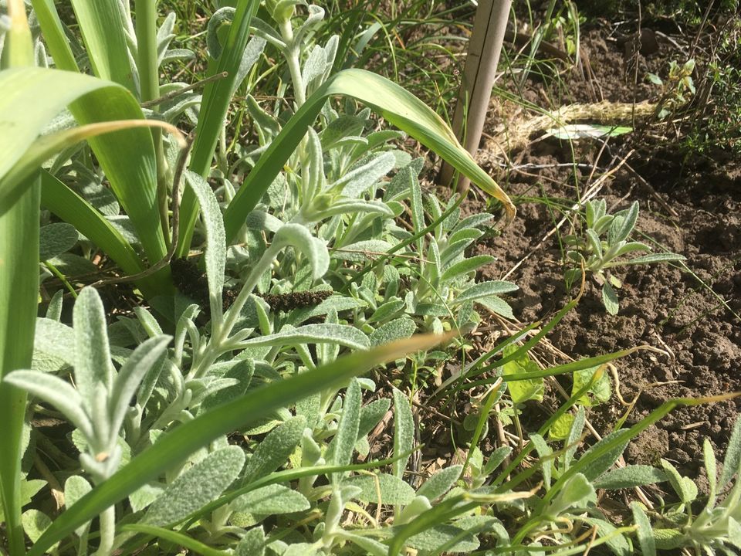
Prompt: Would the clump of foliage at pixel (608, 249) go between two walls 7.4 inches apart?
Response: Yep.

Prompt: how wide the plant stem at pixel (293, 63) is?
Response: Approx. 0.3 inches.

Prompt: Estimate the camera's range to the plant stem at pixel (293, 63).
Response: Approx. 26.9 inches.

